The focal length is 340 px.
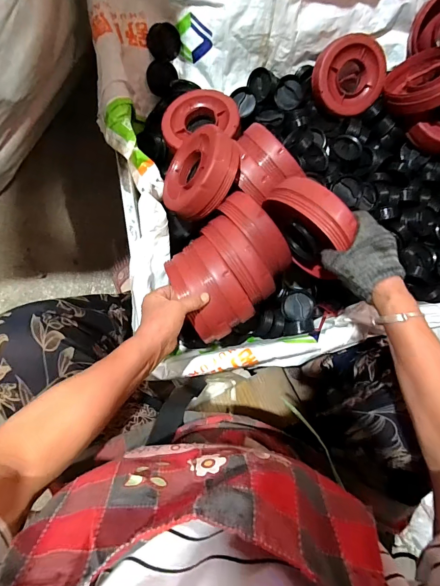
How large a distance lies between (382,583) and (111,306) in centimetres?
51.4

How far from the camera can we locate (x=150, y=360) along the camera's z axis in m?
0.42

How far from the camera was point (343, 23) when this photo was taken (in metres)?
0.74

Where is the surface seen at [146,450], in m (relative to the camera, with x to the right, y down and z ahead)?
(-0.070, 0.151, 0.323)

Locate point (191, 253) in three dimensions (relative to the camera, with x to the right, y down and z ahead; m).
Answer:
(-0.046, -0.064, 0.534)

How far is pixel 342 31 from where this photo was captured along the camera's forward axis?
2.476 feet

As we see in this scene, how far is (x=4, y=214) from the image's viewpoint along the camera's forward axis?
0.82 metres

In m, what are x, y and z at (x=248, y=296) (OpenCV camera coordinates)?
(0.045, 0.006, 0.522)

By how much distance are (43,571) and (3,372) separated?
0.762ft

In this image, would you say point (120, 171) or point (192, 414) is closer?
point (192, 414)

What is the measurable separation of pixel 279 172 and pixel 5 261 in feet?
2.18

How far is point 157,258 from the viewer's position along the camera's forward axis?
61.8cm

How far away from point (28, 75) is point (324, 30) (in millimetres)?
630

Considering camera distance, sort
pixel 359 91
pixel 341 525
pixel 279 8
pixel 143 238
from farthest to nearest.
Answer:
1. pixel 359 91
2. pixel 279 8
3. pixel 143 238
4. pixel 341 525

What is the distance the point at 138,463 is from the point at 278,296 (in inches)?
18.56

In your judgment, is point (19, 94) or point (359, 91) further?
point (359, 91)

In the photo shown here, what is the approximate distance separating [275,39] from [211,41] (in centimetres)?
14.4

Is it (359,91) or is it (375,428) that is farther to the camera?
(359,91)

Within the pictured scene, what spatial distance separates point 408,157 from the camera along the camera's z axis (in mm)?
803

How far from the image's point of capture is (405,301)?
39.4cm

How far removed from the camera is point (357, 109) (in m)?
0.77

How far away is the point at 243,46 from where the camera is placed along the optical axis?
29.34 inches

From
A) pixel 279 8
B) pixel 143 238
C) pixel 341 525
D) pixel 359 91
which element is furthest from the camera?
pixel 359 91
